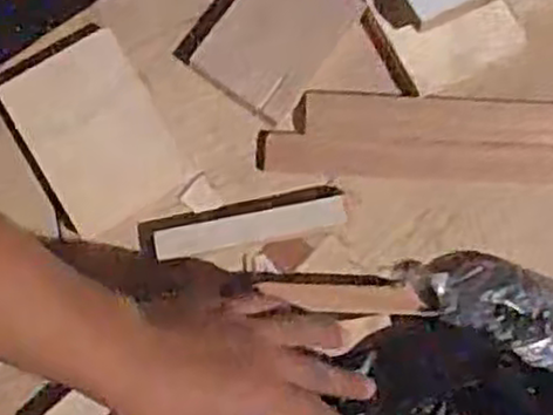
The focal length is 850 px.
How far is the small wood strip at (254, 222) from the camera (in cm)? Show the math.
Opposite edges: (140, 246), (345, 204)
Real size ≈ 14.8 cm
Apparent size = √((345 - 140)² + (246 - 204)²) = 209 px
Distance = focal length × real size / apparent size = 850 × 14.8 / 209 = 60.2 cm
